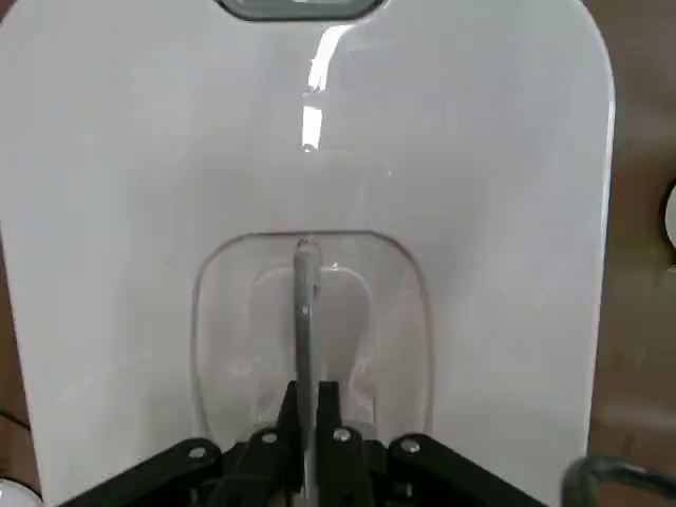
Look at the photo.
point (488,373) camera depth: 17 cm.
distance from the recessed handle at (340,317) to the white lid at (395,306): 2 cm.
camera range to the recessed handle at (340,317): 16 cm.
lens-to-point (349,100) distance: 15 cm.
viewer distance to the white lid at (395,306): 16 cm.
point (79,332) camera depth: 15 cm.
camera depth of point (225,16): 14 cm.
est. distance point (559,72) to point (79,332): 20 cm.
